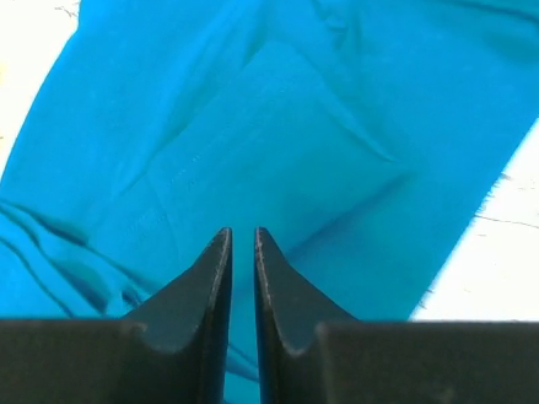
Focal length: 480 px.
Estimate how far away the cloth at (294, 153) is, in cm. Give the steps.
True span ≈ 21.1 cm
Opposite edges: (69, 39), (459, 238)
Span in pixels = √((459 - 69)² + (238 - 39)²) = 438 px
Depth = focal length · true span / span in pixels = 480 · 21.1 / 438 = 23.1 cm
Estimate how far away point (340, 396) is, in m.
0.036
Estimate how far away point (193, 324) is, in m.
0.077
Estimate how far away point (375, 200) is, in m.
0.209
